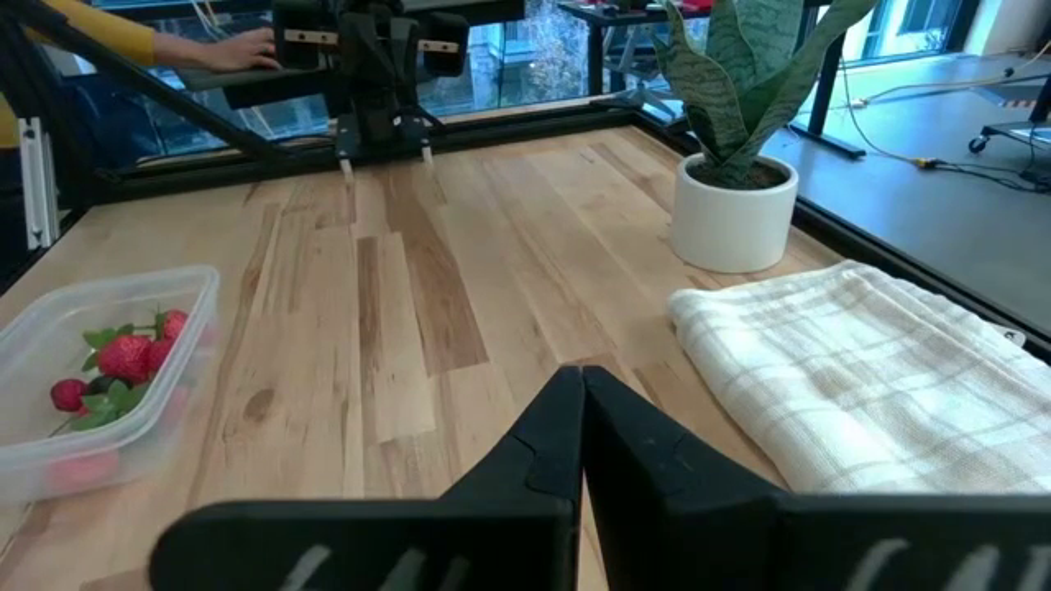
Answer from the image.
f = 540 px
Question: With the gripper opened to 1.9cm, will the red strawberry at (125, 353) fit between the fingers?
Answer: Nope

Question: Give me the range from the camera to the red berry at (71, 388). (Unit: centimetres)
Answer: 33.6cm from the camera.

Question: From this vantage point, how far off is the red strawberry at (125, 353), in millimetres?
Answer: 334mm, roughly.

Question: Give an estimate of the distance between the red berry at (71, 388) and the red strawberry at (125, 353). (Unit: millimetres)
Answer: I get 42mm.

